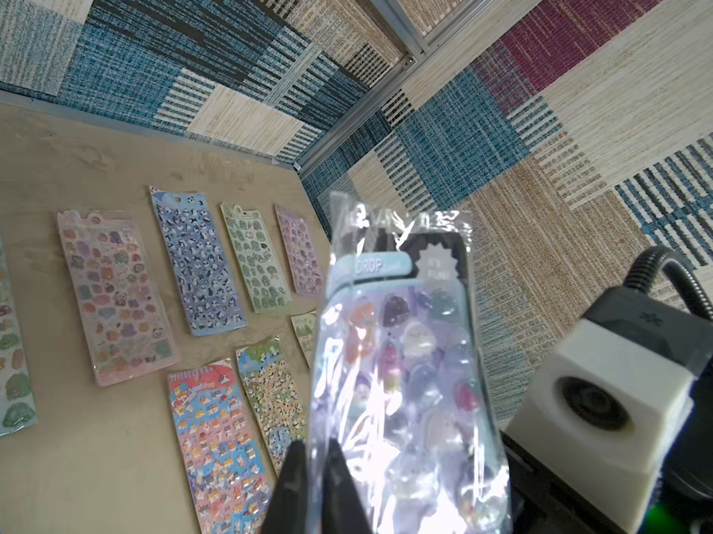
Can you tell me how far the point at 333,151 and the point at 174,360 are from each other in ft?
2.088

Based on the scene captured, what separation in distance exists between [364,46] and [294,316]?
19.97 inches

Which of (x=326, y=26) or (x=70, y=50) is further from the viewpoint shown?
(x=326, y=26)

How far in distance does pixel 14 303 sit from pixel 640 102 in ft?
2.918

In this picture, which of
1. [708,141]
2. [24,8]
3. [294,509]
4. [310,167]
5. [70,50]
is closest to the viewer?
[294,509]

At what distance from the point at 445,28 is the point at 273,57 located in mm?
374

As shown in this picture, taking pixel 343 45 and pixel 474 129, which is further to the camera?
pixel 474 129

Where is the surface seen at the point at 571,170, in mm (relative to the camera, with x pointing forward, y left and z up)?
(667, -376, 163)

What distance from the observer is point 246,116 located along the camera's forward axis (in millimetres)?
666

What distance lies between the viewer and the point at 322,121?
820 millimetres

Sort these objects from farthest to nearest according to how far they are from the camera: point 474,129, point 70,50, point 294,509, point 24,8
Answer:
point 474,129 → point 70,50 → point 24,8 → point 294,509

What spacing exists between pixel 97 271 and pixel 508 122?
0.725m

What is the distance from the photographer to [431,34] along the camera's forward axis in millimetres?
743

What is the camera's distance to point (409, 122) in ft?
2.610

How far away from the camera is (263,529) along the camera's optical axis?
6.3 cm

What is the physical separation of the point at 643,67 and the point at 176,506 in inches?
34.39

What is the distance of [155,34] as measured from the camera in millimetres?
446

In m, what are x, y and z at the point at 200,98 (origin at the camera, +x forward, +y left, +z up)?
(0.571, 0.272, 0.274)

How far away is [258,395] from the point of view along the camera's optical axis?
1.548 ft

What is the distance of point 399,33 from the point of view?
0.661 meters

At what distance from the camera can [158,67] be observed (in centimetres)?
48.6

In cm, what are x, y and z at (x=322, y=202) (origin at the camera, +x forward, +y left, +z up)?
(90.5, 9.5, 15.9)

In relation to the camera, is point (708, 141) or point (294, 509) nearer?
point (294, 509)
